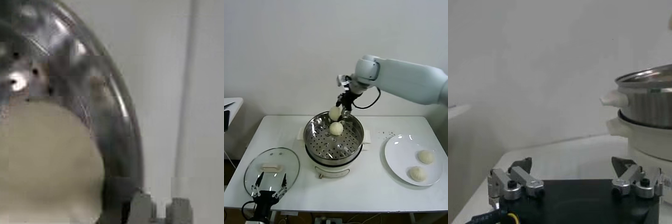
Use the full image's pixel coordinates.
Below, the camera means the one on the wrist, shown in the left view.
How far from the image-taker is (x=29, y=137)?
222mm

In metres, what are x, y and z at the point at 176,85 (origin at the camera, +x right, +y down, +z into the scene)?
(0.089, -0.039, 0.638)

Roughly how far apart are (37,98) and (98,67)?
74 millimetres

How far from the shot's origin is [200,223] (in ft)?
1.79

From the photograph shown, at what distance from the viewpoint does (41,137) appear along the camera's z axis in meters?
0.22

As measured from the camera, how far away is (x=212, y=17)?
2.118 feet

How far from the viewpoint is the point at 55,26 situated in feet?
1.11

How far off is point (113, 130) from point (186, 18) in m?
0.38

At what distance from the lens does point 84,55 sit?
1.111ft

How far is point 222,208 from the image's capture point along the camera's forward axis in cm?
52.1

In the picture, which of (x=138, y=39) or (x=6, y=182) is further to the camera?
(x=138, y=39)

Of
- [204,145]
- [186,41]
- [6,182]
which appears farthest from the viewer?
[186,41]

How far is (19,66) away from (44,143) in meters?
0.17

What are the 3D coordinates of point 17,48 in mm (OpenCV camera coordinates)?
(-88, -59, 376)

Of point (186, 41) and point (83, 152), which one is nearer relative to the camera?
point (83, 152)

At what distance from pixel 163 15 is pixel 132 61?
0.319ft

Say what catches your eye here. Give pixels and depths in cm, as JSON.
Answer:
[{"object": "bun", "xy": [31, 166], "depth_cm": 21.6}]

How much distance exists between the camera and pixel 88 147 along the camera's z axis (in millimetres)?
231
